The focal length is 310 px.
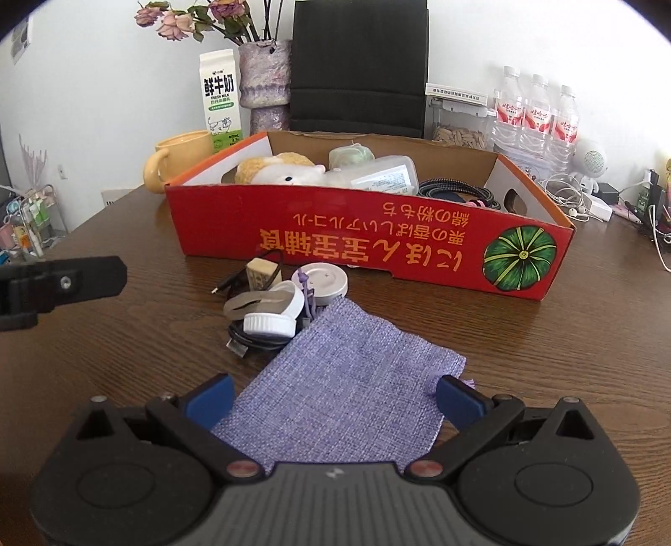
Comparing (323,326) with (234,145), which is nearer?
(323,326)

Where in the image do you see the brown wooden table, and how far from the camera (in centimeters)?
[524,357], 17.8 centimeters

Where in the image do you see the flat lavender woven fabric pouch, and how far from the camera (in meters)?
(347, 386), 0.159 meters

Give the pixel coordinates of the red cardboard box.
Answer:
[377, 248]

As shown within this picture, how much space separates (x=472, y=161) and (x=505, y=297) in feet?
0.747

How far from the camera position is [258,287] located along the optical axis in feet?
0.664

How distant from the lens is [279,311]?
16.9 centimetres

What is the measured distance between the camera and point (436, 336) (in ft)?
0.636

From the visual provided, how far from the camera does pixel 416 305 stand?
8.49 inches

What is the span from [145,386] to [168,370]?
1.9 cm

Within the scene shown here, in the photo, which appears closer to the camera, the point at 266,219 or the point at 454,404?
the point at 454,404

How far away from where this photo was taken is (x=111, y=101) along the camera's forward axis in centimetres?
68.9

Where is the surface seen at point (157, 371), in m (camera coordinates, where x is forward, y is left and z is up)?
(0.168, 0.111, -0.042)

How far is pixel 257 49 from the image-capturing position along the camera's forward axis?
43.2 centimetres

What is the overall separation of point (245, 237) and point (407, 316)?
13.8 cm

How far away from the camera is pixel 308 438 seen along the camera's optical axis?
13.5 cm

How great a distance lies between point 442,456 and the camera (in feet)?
0.199

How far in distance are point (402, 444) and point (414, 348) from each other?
0.061m

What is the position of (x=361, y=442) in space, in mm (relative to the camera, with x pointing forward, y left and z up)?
(135, -12, -65)

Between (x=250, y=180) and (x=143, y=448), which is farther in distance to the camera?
(x=250, y=180)
